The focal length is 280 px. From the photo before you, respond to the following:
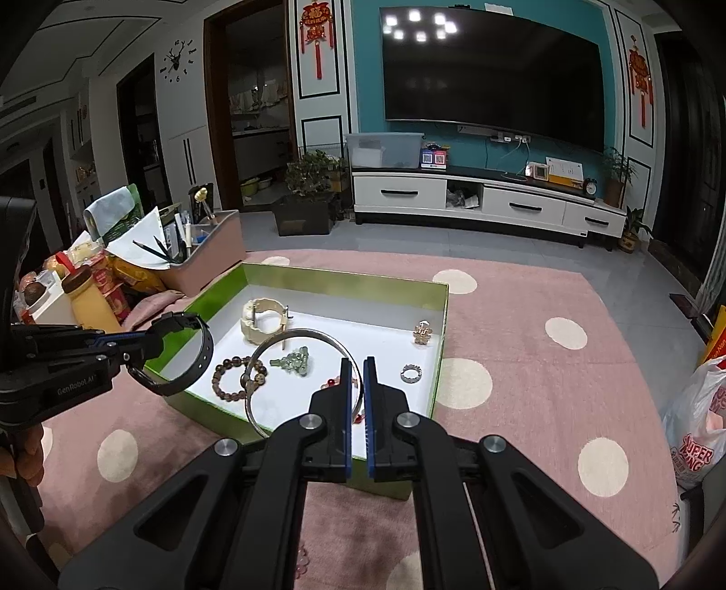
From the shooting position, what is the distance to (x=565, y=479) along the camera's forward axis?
0.155 m

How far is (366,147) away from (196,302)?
162.1cm

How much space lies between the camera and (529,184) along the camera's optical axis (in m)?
1.422

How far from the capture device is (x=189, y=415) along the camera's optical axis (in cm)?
22.9

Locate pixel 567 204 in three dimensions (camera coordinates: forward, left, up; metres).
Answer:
(1.394, -1.374, 0.591)

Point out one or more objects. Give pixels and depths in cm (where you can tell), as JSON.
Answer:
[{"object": "thin silver bangle", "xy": [272, 350]}, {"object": "green pendant", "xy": [294, 362], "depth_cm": 29.3}]

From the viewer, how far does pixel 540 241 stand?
1.599 m

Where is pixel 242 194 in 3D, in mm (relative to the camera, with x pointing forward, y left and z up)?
(2867, 1341, 1149)

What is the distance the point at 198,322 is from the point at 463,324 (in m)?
0.302

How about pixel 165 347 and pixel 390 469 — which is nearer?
pixel 390 469

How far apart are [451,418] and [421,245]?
1.433 metres

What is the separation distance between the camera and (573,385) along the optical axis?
9.30 inches

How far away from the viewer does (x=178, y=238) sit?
0.436 m

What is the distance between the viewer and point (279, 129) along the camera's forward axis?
3.210 m

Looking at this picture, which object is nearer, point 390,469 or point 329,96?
point 390,469

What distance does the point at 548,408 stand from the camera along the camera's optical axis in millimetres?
221

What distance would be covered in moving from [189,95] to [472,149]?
258.0cm

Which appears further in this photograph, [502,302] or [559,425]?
[502,302]
